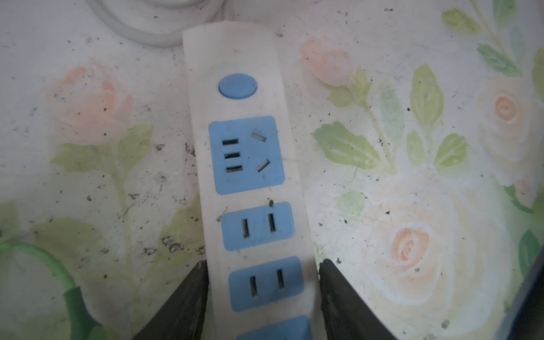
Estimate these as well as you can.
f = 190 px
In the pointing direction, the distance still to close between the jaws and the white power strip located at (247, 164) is 0.7 inches.
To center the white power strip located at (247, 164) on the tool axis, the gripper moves 0.3 inches to the left and 1.8 inches up.
